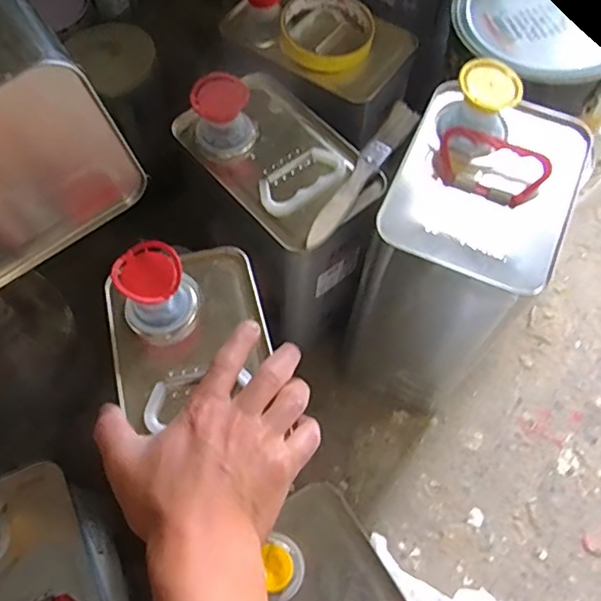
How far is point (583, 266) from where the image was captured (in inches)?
28.32

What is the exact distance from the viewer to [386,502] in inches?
23.29

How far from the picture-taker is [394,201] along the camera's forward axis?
1.328 ft

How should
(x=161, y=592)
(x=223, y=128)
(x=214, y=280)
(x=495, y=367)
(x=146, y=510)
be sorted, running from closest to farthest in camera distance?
(x=161, y=592), (x=146, y=510), (x=214, y=280), (x=223, y=128), (x=495, y=367)

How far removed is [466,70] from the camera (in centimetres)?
40.0

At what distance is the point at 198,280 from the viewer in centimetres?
41.3

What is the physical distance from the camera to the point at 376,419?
24.62 inches

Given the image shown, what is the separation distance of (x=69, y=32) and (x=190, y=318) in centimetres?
42.8

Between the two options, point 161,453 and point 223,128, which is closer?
point 161,453

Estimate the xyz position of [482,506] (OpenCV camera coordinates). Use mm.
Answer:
(191, 216, 592)

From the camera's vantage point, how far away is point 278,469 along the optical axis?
333mm

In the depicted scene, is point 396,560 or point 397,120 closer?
point 397,120

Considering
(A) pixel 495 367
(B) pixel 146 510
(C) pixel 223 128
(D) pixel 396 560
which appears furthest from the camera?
(A) pixel 495 367

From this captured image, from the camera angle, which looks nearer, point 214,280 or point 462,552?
point 214,280

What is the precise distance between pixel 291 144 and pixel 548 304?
40.6 centimetres

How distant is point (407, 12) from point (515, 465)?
48.7 cm

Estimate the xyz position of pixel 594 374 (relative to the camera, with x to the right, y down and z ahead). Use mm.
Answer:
(340, 85, 657)

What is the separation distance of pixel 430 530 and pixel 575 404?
22.0 centimetres

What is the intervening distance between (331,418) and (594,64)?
404mm

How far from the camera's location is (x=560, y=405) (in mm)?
638

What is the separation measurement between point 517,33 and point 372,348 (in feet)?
1.01

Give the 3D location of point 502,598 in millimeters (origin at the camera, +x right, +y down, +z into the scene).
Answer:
(197, 292, 551)

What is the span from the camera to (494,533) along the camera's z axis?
577 millimetres
